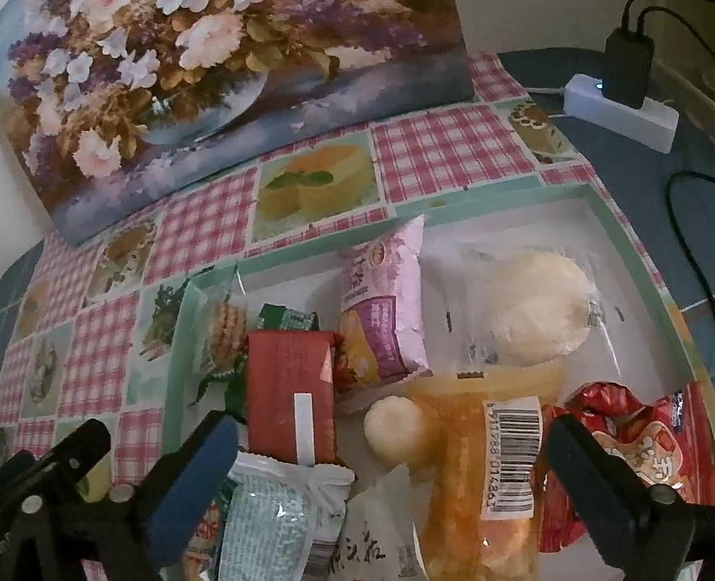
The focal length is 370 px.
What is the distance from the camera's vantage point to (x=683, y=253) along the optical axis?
0.183 metres

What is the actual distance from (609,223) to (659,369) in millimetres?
95

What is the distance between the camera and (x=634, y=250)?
0.168m

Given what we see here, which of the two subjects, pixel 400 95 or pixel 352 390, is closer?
pixel 352 390

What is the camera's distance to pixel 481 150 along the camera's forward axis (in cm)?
28.7

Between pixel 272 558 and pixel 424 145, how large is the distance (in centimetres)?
32.0

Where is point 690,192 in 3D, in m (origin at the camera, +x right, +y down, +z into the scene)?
(0.269, -0.085, 0.205)

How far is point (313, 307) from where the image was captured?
24.3 cm

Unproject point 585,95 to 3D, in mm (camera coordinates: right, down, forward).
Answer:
(206, -186, 262)

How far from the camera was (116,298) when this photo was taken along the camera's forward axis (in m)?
0.331

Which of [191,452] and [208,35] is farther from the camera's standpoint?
[208,35]

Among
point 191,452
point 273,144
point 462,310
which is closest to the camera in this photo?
point 191,452

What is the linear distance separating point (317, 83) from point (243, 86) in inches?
3.01

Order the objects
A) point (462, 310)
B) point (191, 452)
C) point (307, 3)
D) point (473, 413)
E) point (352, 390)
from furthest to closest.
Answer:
point (307, 3), point (462, 310), point (352, 390), point (473, 413), point (191, 452)

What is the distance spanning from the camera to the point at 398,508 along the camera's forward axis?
12.2 centimetres

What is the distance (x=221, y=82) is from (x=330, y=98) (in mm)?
116

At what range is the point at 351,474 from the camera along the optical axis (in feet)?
0.503

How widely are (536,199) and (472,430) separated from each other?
6.41 inches

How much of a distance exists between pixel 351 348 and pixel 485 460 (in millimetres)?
85

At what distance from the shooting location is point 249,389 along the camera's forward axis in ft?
0.529

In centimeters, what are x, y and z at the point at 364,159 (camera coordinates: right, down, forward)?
(0.5, -11.9, 32.2)

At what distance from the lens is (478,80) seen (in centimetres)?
35.2

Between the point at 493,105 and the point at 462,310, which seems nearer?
the point at 462,310
